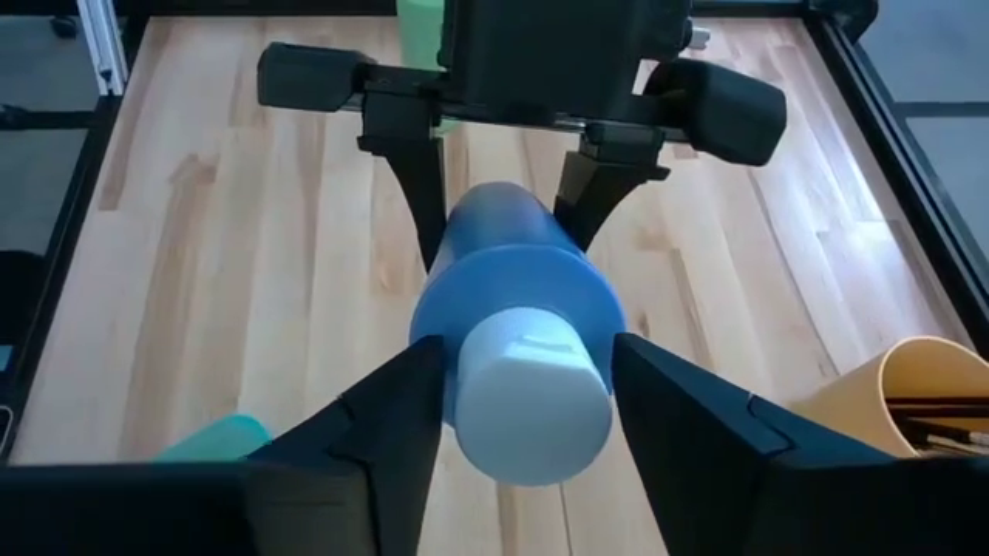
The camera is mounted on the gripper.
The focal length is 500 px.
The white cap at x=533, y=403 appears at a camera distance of 86 millimeters.
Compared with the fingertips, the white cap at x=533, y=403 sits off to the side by 3 millimeters to the left.
